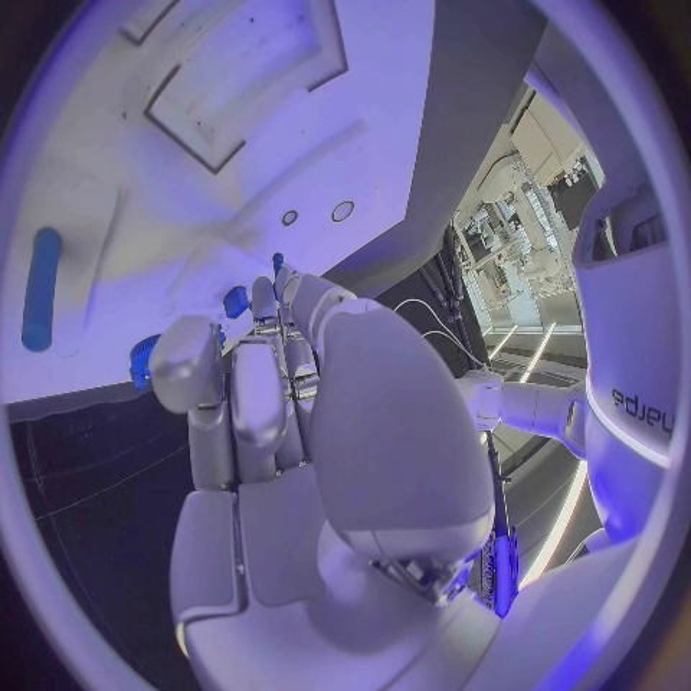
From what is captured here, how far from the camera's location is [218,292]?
157mm

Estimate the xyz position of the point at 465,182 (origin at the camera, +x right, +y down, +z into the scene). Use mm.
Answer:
(194, -199, 219)

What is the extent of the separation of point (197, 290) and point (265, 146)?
11.2cm

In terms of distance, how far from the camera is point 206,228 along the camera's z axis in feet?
0.324

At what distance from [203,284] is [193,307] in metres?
0.029

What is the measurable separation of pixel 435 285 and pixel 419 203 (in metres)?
0.491

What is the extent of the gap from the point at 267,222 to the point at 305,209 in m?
0.031

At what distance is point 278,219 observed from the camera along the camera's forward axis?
13.1 centimetres

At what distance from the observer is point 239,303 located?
166 millimetres

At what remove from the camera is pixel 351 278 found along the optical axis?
1.156 feet

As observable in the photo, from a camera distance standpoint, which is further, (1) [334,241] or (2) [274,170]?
(1) [334,241]

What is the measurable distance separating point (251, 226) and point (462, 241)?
3.299 m

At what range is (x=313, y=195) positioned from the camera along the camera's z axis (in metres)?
0.128

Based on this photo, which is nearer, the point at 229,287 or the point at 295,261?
the point at 229,287

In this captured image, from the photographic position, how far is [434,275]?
664mm

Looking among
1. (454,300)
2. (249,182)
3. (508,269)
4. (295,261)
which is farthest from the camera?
(508,269)

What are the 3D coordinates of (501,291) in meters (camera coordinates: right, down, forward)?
(2.819, -0.735, 2.607)

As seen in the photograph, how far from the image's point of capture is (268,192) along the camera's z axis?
10.5 centimetres

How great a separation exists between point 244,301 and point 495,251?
12.095ft

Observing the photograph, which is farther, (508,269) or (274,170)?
(508,269)

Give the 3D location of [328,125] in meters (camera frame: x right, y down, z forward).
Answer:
(-0.006, -0.100, 0.084)

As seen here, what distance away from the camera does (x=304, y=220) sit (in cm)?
14.7

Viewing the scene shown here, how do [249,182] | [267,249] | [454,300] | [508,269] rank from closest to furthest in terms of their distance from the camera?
1. [249,182]
2. [267,249]
3. [454,300]
4. [508,269]
